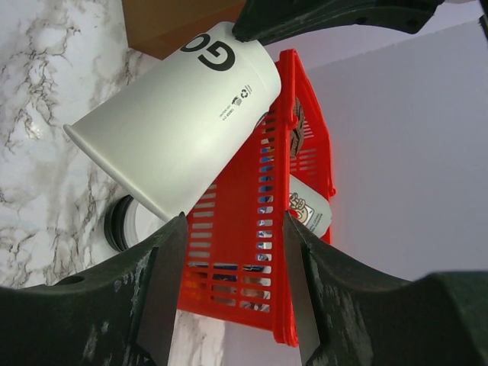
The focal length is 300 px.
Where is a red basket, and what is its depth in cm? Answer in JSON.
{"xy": [234, 281], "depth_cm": 40.3}
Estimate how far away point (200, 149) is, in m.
0.158
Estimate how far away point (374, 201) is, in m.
0.651
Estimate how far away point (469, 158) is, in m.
0.593
